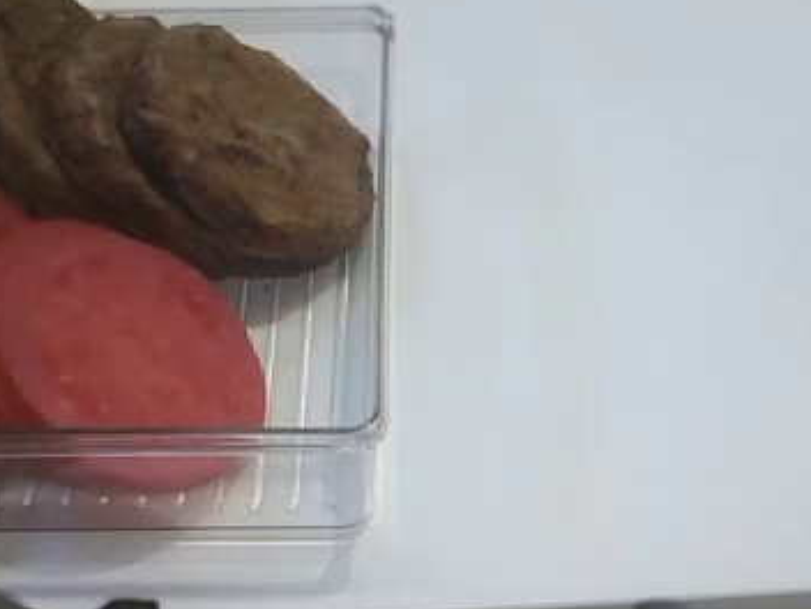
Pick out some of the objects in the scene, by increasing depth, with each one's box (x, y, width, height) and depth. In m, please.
1. brown meat patty: [39, 16, 184, 259]; 0.339 m
2. brown meat patty: [122, 25, 251, 245]; 0.363 m

